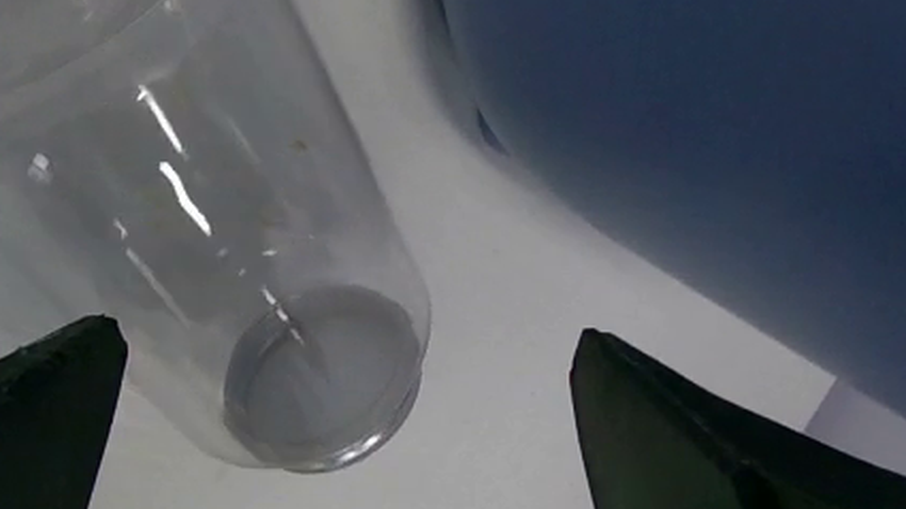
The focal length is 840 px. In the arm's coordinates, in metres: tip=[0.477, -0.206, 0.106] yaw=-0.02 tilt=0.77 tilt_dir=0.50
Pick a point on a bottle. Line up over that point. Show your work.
Bottle: pixel (175, 184)
Spot straight below the gripper: (142, 188)
Gap right in the picture ≈ 0.008 m
Gap up in the picture ≈ -0.002 m
Picture right, in the arm's axes = (cos(yaw), sin(yaw)) = (cos(-0.02), sin(-0.02)) = (1.000, -0.020)
Picture up, in the arm's axes = (-sin(yaw), cos(yaw)) = (0.020, 1.000)
Move = gap right × picture right + gap up × picture up = 0.008 × (1.000, -0.020) + (-0.002) × (0.020, 1.000) = (0.008, -0.002) m
Target = tip + move = (0.477, -0.206) + (0.008, -0.002) = (0.485, -0.208) m
Length of the move = √(0.008² + (-0.002)²) = 0.008 m
Lined up already (within 0.02 m)? 0.008 < 0.02, so yes
